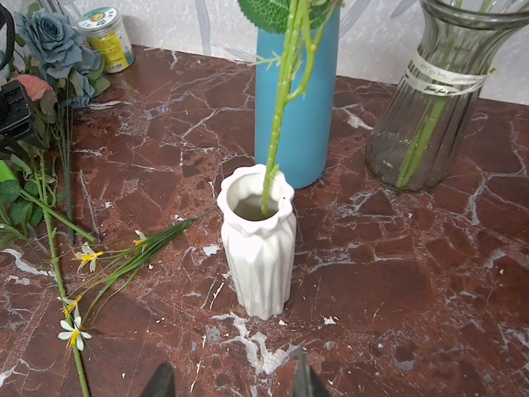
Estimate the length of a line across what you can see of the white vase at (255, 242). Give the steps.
Physical size ~ 5.3 cm
Edges: (223, 245), (295, 239)
Size in the image = sqrt((295 - 223)**2 + (245 - 239)**2) = 72 px
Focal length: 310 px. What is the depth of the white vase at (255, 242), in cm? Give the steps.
Distance = focal length * physical size / size in the image = 310 * 5.3 / 72 = 22.8 cm
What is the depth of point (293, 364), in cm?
31.5
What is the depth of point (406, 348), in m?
0.312
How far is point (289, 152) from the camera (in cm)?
37.2
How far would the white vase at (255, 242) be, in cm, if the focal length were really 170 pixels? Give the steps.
Distance = focal length * physical size / size in the image = 170 * 5.3 / 72 = 12.5 cm
